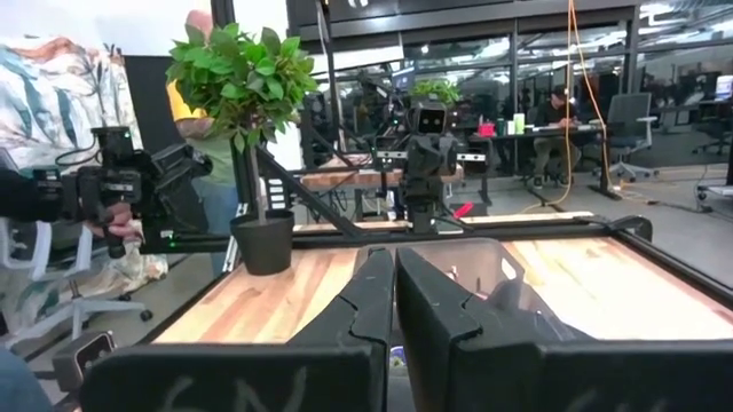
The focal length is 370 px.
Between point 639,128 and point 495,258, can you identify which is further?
point 639,128

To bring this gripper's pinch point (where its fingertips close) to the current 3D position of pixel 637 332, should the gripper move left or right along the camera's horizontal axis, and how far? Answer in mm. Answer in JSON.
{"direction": "right", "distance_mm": 298}

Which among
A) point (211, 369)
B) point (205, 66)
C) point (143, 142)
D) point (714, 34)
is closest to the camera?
point (211, 369)

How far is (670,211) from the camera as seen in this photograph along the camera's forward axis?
3.37m

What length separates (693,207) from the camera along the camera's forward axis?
3331 mm

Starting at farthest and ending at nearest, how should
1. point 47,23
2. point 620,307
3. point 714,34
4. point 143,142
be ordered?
point 714,34 > point 143,142 > point 47,23 > point 620,307

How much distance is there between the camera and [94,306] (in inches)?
86.05

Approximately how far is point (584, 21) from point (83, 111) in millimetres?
4872

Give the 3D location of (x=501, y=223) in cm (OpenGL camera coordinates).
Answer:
(29.2, -4.3, -79.9)

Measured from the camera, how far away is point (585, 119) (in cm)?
423.8

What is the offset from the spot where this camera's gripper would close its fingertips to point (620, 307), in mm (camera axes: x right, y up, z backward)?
(317, -114, -364)

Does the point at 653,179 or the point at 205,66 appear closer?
the point at 205,66

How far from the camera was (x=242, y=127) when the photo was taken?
24.48 inches

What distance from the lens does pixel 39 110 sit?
223.4 cm

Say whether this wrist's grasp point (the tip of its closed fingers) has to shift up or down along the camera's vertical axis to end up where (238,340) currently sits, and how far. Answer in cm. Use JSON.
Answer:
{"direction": "down", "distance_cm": 15.6}

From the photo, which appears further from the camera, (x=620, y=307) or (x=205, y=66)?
(x=205, y=66)

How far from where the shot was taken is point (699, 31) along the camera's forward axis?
3.90 m

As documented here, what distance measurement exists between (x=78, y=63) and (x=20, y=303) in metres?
1.58

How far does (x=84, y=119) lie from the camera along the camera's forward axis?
2.50m

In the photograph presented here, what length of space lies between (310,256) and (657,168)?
495.1cm

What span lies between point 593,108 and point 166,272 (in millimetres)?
4678

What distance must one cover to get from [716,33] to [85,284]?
20.019 feet

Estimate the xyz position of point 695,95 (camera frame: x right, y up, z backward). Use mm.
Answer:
(3580, 1168, -3995)

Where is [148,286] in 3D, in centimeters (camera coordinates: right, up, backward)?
(-161.9, -62.2, -277.8)

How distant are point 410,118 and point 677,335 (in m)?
0.45

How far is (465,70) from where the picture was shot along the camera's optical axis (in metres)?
4.49

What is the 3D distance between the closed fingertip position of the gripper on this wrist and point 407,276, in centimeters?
2.1
